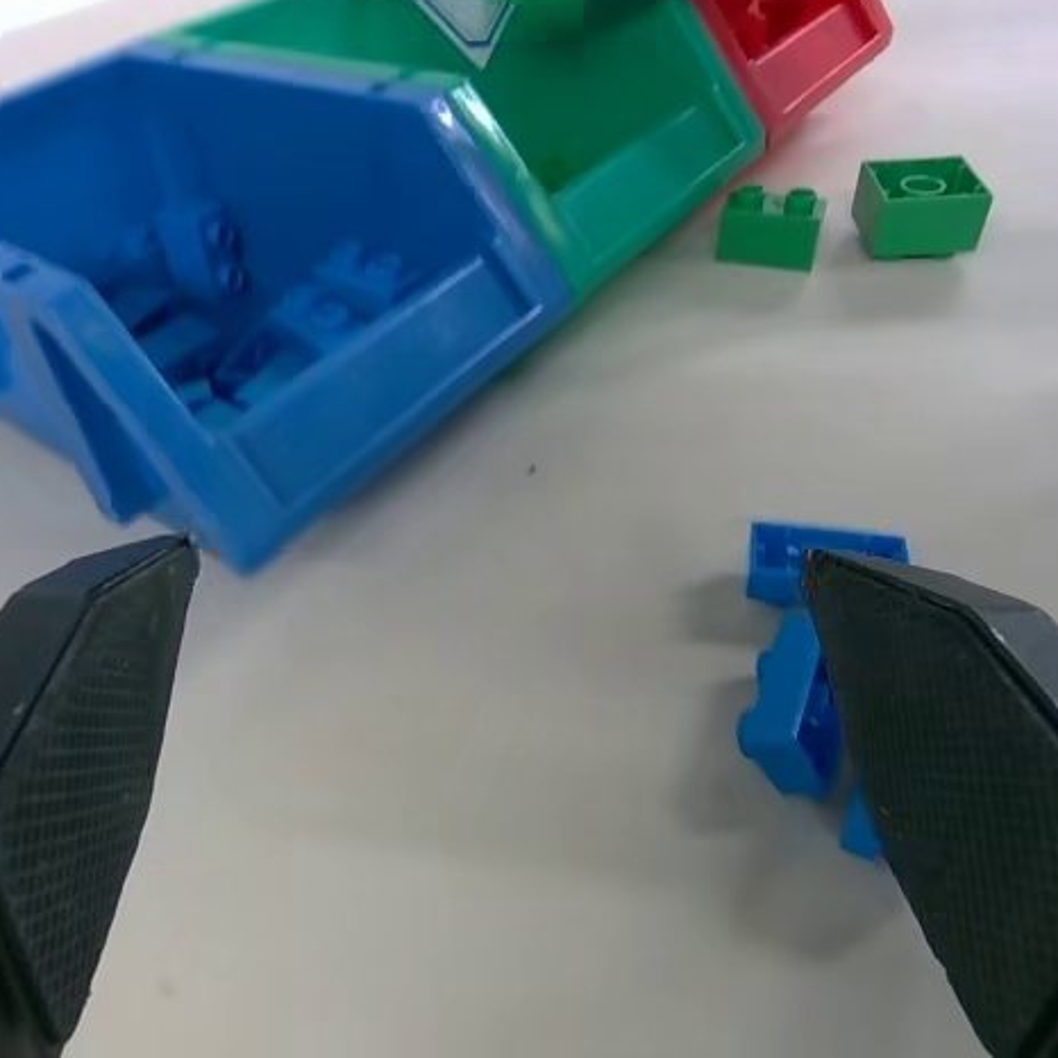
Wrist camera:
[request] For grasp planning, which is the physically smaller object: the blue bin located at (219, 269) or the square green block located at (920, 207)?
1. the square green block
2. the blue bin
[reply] 1
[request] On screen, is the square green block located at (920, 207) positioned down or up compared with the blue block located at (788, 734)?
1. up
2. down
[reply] 1
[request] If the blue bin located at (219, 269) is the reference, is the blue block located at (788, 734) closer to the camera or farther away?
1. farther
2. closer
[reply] 2
